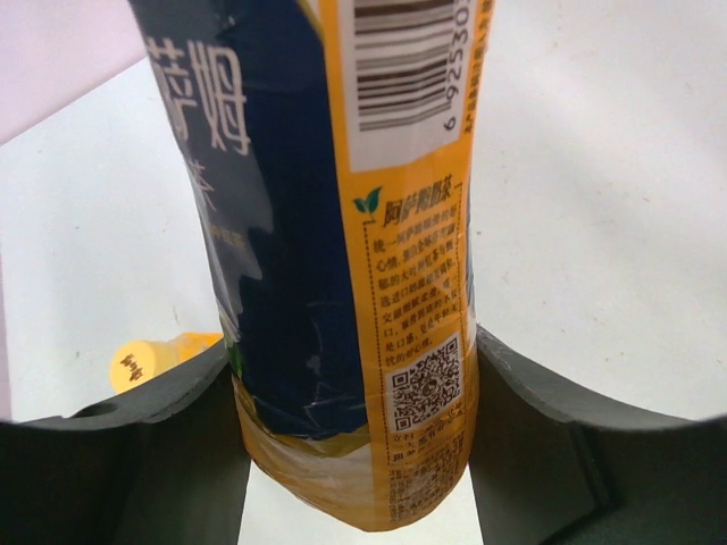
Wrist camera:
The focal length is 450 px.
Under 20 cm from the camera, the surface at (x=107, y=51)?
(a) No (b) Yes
a
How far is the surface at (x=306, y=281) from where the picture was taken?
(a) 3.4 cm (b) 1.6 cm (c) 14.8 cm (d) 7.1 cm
d
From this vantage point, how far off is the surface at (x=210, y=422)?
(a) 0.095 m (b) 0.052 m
a
